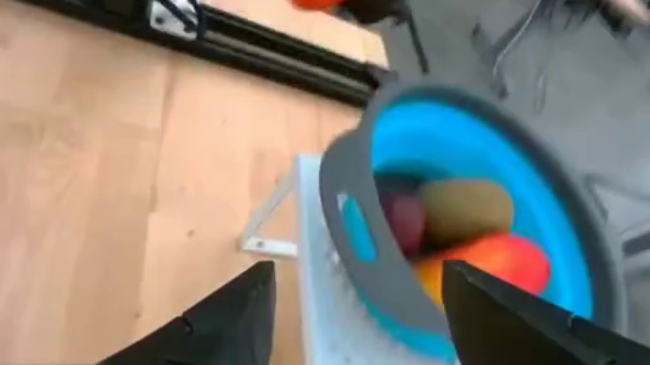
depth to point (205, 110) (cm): 46.0
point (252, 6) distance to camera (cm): 57.1
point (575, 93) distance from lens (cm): 346.1
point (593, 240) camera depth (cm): 29.7
